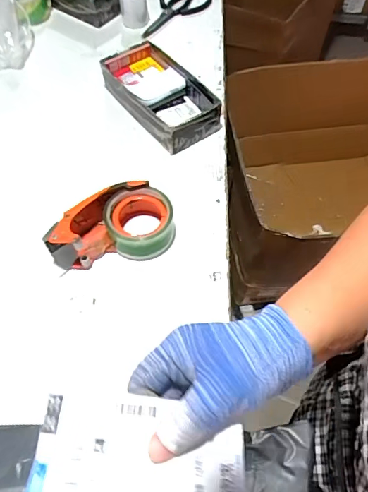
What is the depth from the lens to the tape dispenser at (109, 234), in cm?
53.8
